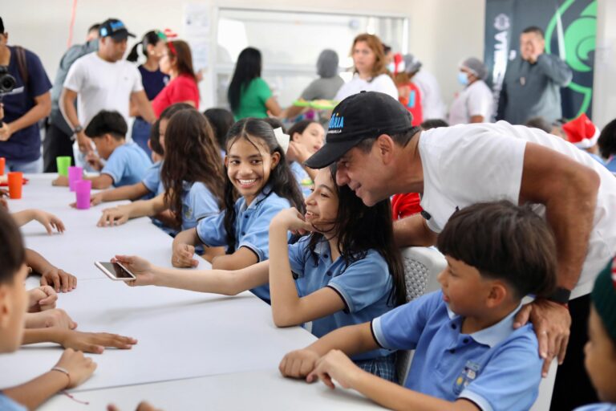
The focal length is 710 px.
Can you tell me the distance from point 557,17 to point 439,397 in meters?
6.18

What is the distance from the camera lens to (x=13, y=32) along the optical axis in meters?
7.36

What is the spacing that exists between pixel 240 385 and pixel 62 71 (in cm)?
531

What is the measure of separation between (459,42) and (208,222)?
640cm

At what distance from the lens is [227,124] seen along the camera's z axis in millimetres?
3846

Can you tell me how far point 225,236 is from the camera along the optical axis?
2.68m

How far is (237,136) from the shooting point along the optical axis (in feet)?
8.21

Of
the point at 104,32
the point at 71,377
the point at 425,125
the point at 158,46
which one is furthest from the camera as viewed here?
the point at 158,46

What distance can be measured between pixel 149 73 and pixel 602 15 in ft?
13.1

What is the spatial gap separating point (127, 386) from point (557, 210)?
3.02ft

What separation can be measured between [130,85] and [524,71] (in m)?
3.83

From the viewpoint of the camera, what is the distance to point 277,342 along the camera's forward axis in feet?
5.06

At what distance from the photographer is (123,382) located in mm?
1303

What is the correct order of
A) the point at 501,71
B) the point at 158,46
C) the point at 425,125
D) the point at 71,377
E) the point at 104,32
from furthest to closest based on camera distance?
the point at 501,71
the point at 158,46
the point at 104,32
the point at 425,125
the point at 71,377

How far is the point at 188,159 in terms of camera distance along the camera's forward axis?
311cm

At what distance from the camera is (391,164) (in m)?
1.68

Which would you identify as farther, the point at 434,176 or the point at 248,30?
the point at 248,30

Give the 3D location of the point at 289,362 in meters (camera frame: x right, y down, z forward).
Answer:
(-0.04, 0.30, 1.35)

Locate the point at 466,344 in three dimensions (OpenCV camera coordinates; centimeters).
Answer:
(31, 27, 138)

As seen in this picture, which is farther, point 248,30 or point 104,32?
point 248,30

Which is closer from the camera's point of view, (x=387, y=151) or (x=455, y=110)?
(x=387, y=151)

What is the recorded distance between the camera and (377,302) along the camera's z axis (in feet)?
5.97

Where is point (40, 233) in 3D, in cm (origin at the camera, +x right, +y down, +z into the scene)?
(-103, 11, 274)
